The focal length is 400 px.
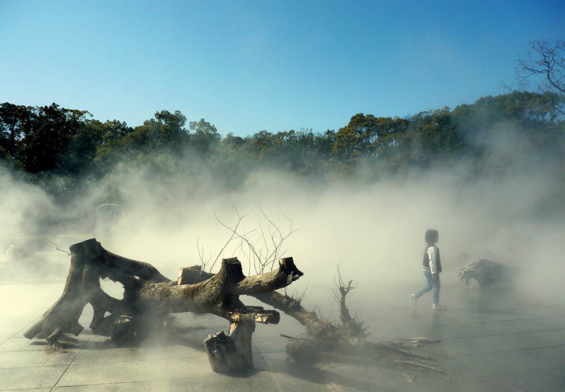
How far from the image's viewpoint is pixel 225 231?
50.6 feet

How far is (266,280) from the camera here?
3912mm

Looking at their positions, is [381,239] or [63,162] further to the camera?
[63,162]

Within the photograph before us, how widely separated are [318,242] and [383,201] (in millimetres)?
3226

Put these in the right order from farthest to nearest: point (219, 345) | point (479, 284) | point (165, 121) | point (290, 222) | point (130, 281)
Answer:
point (165, 121), point (290, 222), point (479, 284), point (130, 281), point (219, 345)

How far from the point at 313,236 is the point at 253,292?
985cm

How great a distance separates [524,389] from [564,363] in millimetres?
1049

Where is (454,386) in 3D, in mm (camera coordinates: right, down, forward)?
(1632, 1802, 3787)

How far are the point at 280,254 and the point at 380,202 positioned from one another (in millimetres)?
4656

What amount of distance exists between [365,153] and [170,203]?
13645 mm

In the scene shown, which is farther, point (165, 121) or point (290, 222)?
point (165, 121)

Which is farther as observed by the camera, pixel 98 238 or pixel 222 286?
pixel 98 238

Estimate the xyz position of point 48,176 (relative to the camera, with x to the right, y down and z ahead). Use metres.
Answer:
(-15.60, -1.28, 26.61)

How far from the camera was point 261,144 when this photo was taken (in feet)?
86.0

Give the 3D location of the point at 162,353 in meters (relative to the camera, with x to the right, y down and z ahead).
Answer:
(-1.41, 1.85, 4.71)

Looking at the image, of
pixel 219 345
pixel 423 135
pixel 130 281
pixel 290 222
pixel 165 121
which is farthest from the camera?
pixel 165 121

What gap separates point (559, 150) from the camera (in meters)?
11.9

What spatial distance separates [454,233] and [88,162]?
27729 mm

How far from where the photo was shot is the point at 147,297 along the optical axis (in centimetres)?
512

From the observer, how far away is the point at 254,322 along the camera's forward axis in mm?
4230

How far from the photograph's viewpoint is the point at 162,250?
45.6 feet

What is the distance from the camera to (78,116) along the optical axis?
114ft

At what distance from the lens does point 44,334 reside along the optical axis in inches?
196
